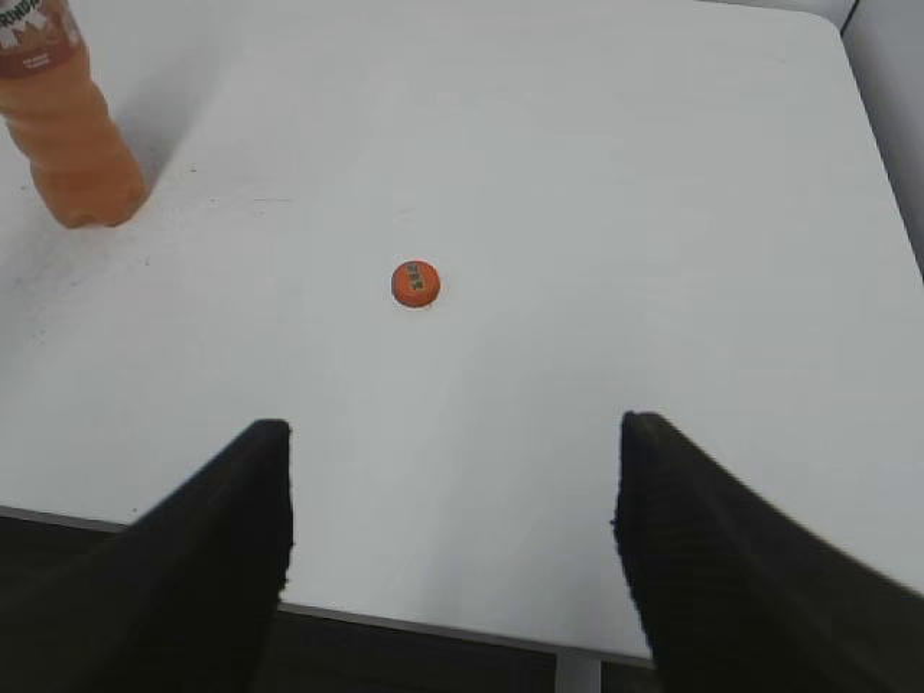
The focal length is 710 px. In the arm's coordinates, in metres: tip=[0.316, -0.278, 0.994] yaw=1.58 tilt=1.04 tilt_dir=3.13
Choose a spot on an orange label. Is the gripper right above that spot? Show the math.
Orange label: at (39, 36)
Spot straight below the gripper: (433, 683)
Offset right in the image ≈ -0.201 m
Offset up in the image ≈ 0.281 m
Image right, in the arm's axes = (cos(yaw), sin(yaw)) = (cos(1.58), sin(1.58)) = (-0.009, 1.000)
Image up, in the arm's axes = (-sin(yaw), cos(yaw)) = (-1.000, -0.009)
Move = offset right × image right + offset up × image up = -0.201 × (-0.009, 1.000) + 0.281 × (-1.000, -0.009) = (-0.279, -0.204) m
Target = tip + move = (0.316, -0.278) + (-0.279, -0.204) = (0.037, -0.482) m
Distance to move = √((-0.279)² + (-0.204)²) = 0.346 m
Lined up (within 0.02 m)? 0.346 ≥ 0.02, so no
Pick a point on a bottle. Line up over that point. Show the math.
Bottle: at (88, 176)
Spot straight below the gripper: (433, 683)
Offset right in the image ≈ -0.207 m
Offset up in the image ≈ 0.272 m
Image right, in the arm's axes = (cos(yaw), sin(yaw)) = (cos(1.58), sin(1.58)) = (-0.009, 1.000)
Image up, in the arm's axes = (-sin(yaw), cos(yaw)) = (-1.000, -0.009)
Move = offset right × image right + offset up × image up = -0.207 × (-0.009, 1.000) + 0.272 × (-1.000, -0.009) = (-0.270, -0.209) m
Target = tip + move = (0.316, -0.278) + (-0.270, -0.209) = (0.046, -0.487) m
Distance to move = √((-0.270)² + (-0.209)²) = 0.341 m
Lined up before the move (within 0.02 m)? 0.341 ≥ 0.02, so no
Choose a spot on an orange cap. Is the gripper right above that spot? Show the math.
Orange cap: at (415, 280)
Spot straight below the gripper: (433, 683)
Offset right in the image ≈ -0.012 m
Offset up in the image ≈ 0.213 m
Image right, in the arm's axes = (cos(yaw), sin(yaw)) = (cos(1.58), sin(1.58)) = (-0.009, 1.000)
Image up, in the arm's axes = (-sin(yaw), cos(yaw)) = (-1.000, -0.009)
Move = offset right × image right + offset up × image up = -0.012 × (-0.009, 1.000) + 0.213 × (-1.000, -0.009) = (-0.213, -0.014) m
Target = tip + move = (0.316, -0.278) + (-0.213, -0.014) = (0.103, -0.292) m
Distance to move = √((-0.213)² + (-0.014)²) = 0.213 m
Lined up (within 0.02 m)? 0.213 ≥ 0.02, so no
